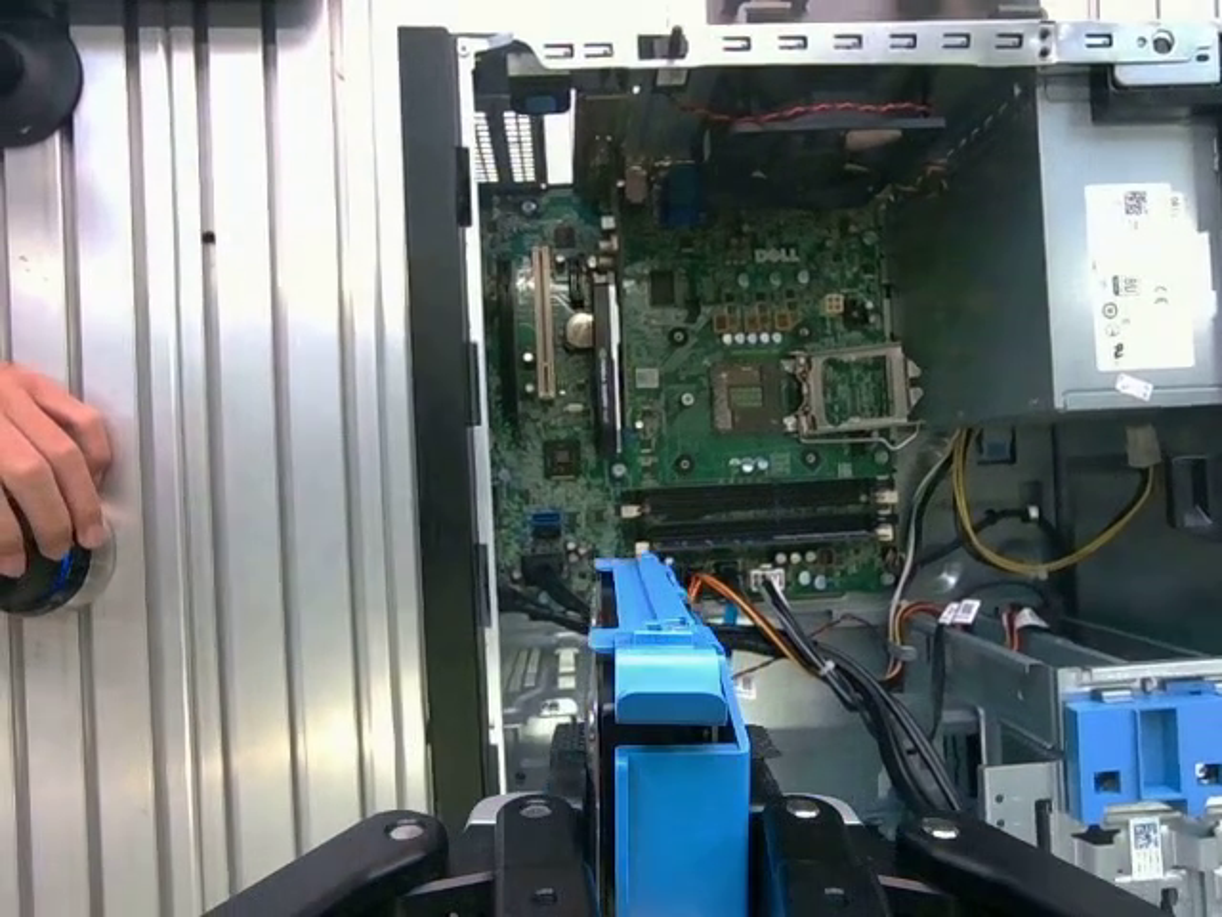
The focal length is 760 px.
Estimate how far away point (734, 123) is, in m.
0.305
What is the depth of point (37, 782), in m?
0.433
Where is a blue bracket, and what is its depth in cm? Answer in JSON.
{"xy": [680, 791], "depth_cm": 11.4}
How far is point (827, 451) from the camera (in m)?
0.448
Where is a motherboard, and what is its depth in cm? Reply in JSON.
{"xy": [701, 392], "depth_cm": 44.5}
